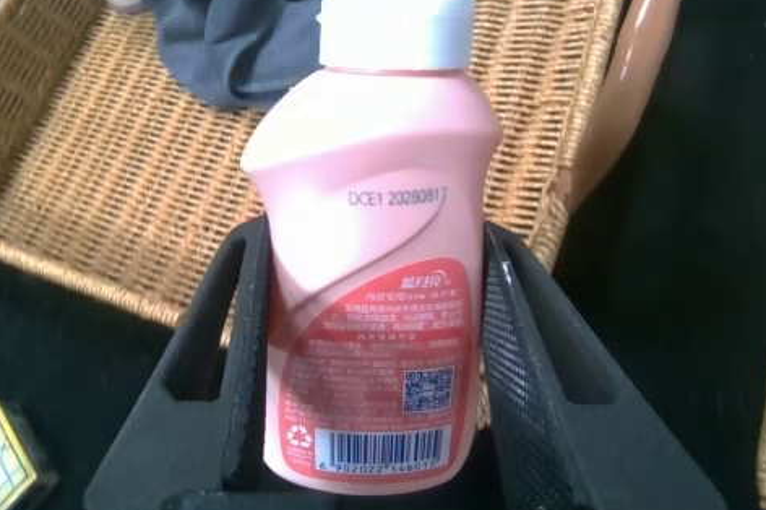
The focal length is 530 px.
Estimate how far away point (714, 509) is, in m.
0.063
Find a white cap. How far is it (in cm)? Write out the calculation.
Location: (396, 8)
Opposite edges: (320, 16), (473, 16)
Apparent size = 473 − 320 = 153 px
Physical size ≈ 2.8 cm
Depth = focal length × physical size ÷ apparent size = 530 × 2.8 ÷ 153 = 9.7 cm
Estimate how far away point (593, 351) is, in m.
0.088
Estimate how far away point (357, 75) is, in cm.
9.7
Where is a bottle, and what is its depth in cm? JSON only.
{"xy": [372, 146], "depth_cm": 9.3}
